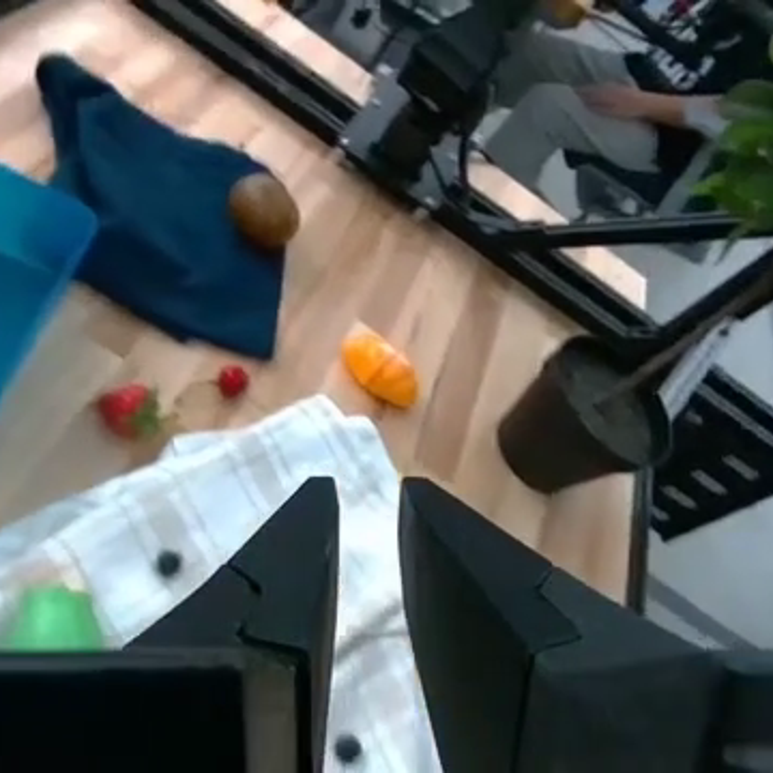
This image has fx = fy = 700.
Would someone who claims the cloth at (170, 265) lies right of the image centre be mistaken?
yes
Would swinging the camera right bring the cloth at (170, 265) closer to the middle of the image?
no
